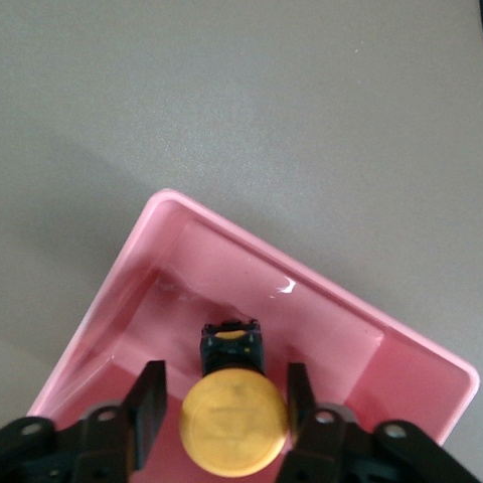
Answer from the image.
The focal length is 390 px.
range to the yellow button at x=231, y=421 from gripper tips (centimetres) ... 3.0
